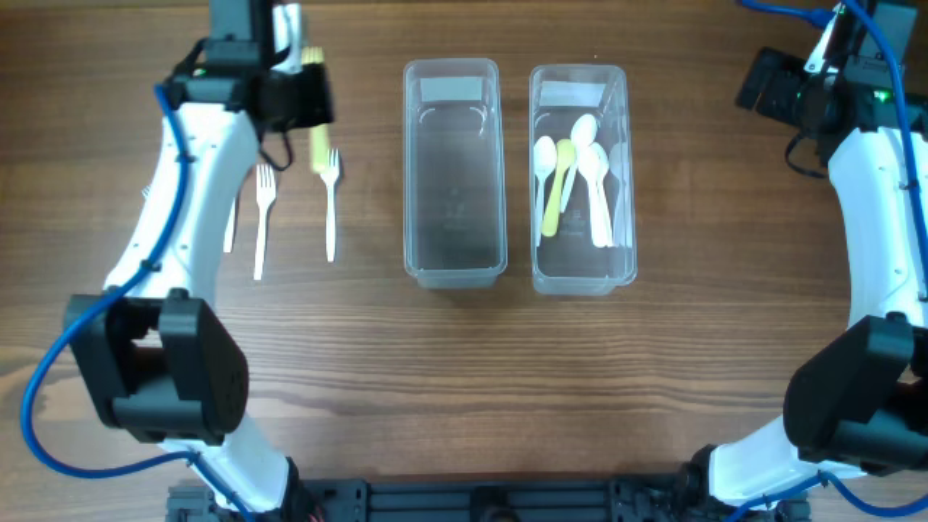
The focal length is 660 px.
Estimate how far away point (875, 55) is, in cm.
57.4
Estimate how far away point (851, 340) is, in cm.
44.2
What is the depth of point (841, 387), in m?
0.442
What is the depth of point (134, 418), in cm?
47.3
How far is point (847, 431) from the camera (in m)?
0.461
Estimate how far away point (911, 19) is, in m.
0.561
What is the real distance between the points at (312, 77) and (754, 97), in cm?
49.1
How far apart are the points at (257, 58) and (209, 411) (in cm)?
31.8
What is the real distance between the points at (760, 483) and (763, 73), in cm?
43.2
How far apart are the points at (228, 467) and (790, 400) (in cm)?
46.2
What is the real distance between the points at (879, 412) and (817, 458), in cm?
6.1
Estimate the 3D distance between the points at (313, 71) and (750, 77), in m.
0.479
